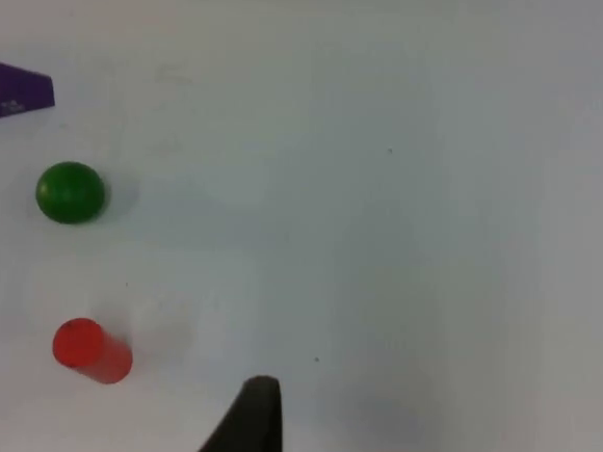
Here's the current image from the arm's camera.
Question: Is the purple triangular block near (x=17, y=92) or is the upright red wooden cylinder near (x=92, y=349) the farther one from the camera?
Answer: The purple triangular block.

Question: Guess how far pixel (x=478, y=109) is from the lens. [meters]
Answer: 0.493 m.

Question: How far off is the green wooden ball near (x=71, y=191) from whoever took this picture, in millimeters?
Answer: 430 mm.

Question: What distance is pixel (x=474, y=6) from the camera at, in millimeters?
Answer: 538 mm.

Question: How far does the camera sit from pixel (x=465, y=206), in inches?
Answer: 18.0 in.

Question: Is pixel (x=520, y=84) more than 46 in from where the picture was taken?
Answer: No.

